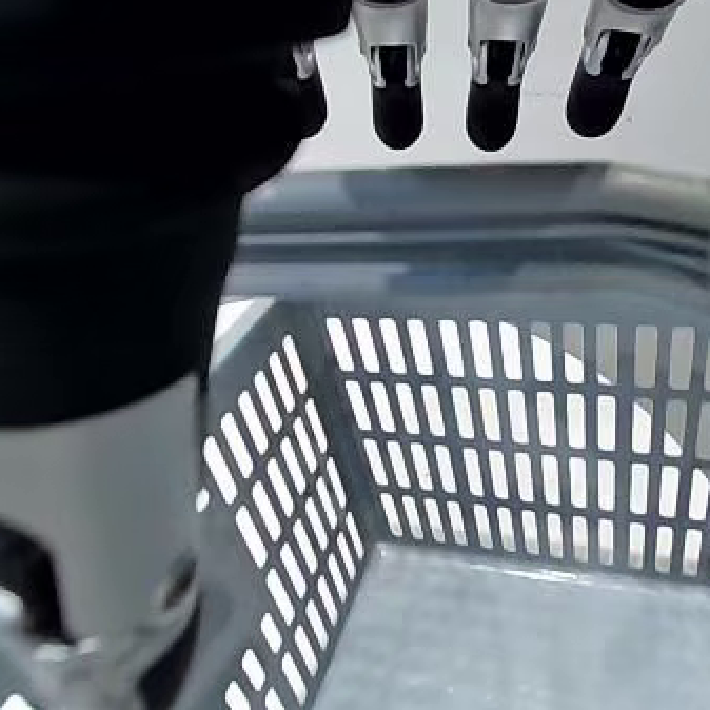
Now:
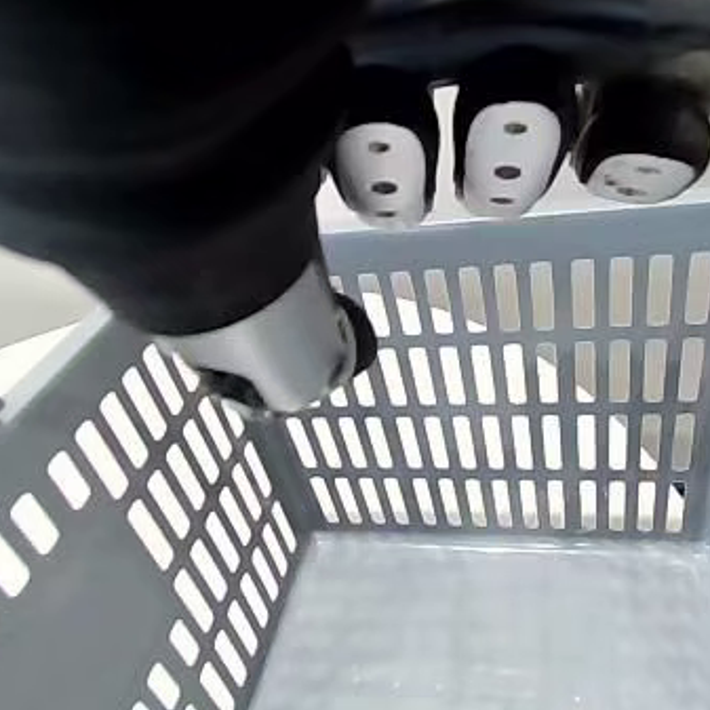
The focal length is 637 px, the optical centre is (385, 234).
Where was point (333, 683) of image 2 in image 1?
[407, 686]
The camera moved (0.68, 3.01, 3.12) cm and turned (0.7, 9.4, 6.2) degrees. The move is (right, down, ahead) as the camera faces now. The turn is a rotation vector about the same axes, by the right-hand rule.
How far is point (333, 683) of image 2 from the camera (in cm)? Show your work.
Match in image 1: (407, 686)
Lens distortion: small
Corrected for the turn = (407, 686) rotated by (-0.7, -9.4, -6.2) degrees = (352, 699)
Shift in x = 352 - 333 = 19 px
Pixels from centre = 352 - 385 = -33 px
Depth = (focal length * move right - pixels from centre * move ahead) / shift = (637 * 0.68 - (-33) * 3.12) / 19 = (433.16 - (-102.96)) / 19 = 536.12 / 19 = 28.2 cm
